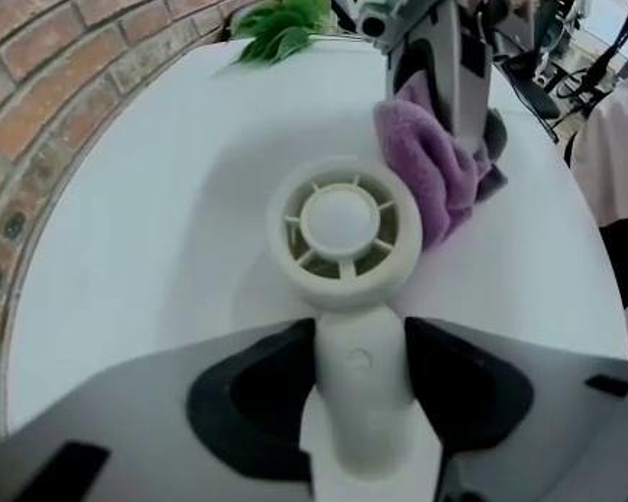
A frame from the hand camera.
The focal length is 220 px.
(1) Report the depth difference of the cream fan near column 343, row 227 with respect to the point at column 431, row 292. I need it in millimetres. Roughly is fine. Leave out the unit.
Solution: -31
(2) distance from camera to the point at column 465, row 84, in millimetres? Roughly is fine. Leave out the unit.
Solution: 74
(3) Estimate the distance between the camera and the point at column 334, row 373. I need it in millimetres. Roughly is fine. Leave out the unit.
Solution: 82
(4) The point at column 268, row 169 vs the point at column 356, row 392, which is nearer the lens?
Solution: point at column 356, row 392
